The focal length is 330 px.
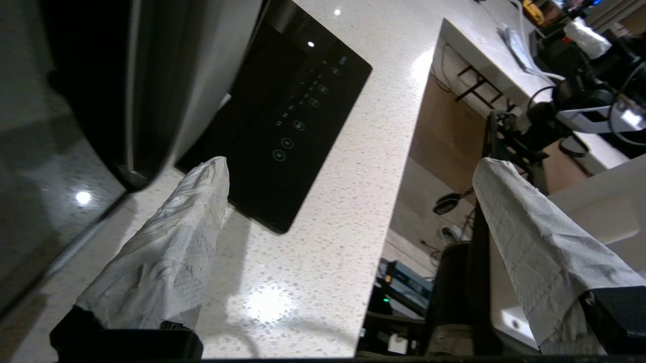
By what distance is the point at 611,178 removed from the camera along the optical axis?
0.40 meters

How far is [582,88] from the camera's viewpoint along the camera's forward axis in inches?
23.52

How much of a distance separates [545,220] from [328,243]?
238mm

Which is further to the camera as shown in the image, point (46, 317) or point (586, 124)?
point (586, 124)

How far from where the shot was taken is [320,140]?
355 mm

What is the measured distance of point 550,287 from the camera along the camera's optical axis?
0.08 m

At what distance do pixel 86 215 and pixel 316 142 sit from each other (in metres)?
0.21

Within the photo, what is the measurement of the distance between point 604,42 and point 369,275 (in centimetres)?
56.4

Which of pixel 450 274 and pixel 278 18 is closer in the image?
pixel 278 18

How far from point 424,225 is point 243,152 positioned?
1471 mm

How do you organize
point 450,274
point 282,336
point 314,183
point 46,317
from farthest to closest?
point 450,274
point 314,183
point 282,336
point 46,317

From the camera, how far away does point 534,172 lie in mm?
694

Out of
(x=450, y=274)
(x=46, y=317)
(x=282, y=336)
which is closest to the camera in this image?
(x=46, y=317)

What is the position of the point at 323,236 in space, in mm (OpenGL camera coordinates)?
(0, -49, -315)

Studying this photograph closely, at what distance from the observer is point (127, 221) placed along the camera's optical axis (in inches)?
9.12

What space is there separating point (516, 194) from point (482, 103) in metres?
2.63

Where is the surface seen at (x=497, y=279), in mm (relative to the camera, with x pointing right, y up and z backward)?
(249, -135, -471)

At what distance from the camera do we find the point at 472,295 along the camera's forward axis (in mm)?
499

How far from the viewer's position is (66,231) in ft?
0.69

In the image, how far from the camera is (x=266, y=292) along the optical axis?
26.3 cm

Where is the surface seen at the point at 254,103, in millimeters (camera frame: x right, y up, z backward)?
(-71, 83, -333)

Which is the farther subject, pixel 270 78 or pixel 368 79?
pixel 368 79

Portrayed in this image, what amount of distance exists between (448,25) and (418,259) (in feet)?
3.45
